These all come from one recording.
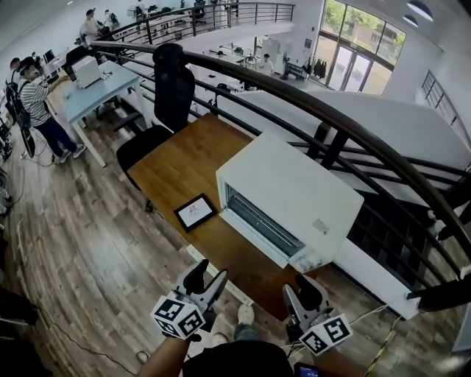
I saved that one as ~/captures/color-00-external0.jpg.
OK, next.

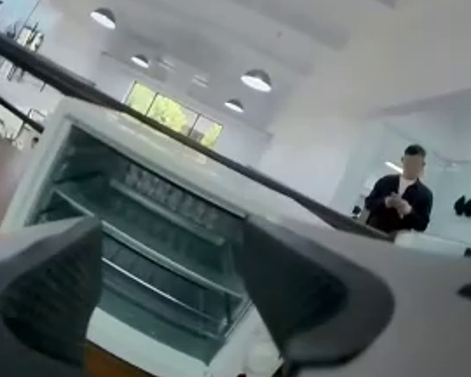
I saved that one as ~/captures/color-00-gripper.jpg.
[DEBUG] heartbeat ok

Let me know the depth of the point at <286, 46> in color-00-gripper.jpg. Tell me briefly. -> Roughly 4.90 meters.
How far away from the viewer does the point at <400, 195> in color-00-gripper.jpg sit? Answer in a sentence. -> The camera is 2.18 meters from the point at <400, 195> in color-00-gripper.jpg.
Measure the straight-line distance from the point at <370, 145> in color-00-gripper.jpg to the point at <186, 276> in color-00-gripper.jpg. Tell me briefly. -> Around 3.87 meters, point to point.
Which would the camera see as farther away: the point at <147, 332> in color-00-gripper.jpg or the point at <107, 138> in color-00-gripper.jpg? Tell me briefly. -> Probably the point at <147, 332> in color-00-gripper.jpg.
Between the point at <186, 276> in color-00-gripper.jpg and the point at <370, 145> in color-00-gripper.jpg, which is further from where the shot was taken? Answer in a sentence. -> The point at <370, 145> in color-00-gripper.jpg lies farther out.
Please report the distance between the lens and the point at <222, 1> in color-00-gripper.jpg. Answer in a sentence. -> I'd say 4.06 meters.
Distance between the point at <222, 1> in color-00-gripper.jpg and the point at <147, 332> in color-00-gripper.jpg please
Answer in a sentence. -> I'd say 5.18 meters.
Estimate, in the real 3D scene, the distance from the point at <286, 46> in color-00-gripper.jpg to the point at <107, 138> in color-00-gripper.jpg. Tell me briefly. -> Around 5.52 meters, point to point.
